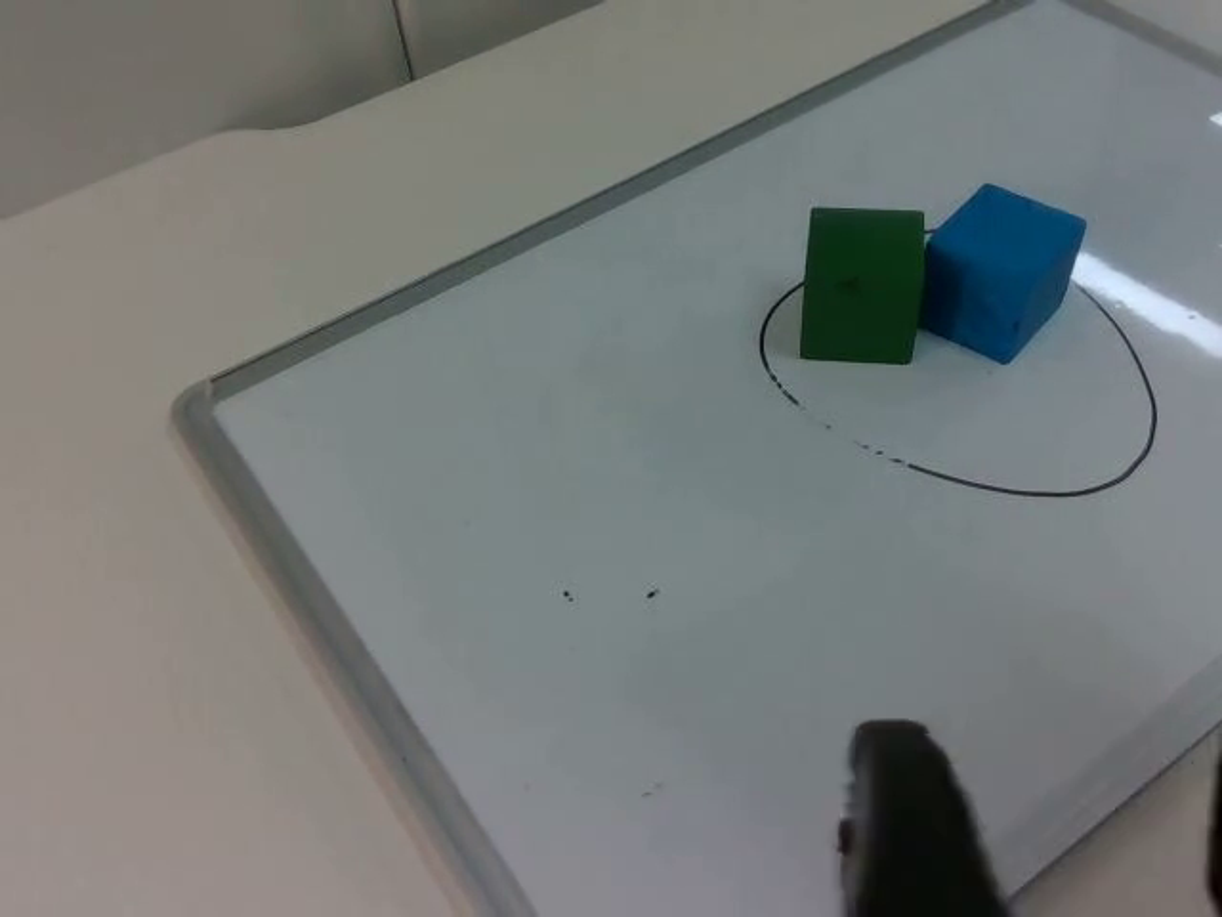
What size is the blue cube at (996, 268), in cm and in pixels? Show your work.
Actual span: about 6.8 cm
Opposite edges: (968, 346), (1023, 197)
Span in the image = sqrt((1023 - 968)^2 + (346 - 197)^2) = 159 px
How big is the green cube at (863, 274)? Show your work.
Actual span: about 6.6 cm
Opposite edges: (858, 362), (867, 211)
Span in the image = sqrt((867 - 858)^2 + (362 - 211)^2) = 151 px
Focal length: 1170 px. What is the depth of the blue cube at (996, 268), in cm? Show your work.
Depth = focal length * actual span / span in the image = 1170 * 6.8 / 159 = 50.0 cm
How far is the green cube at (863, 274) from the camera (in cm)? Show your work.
Depth = focal length * actual span / span in the image = 1170 * 6.6 / 151 = 51.1 cm
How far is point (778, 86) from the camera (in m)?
0.69
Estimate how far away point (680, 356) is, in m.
0.55
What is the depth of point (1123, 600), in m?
0.44
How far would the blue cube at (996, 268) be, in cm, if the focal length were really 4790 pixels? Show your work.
Depth = focal length * actual span / span in the image = 4790 * 6.8 / 159 = 204.9 cm
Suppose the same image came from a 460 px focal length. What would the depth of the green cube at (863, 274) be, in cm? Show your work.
Depth = focal length * actual span / span in the image = 460 * 6.6 / 151 = 20.1 cm
